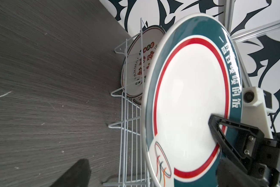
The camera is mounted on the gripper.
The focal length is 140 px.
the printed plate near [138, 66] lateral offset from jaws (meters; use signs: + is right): -0.04
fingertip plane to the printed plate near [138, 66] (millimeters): 345
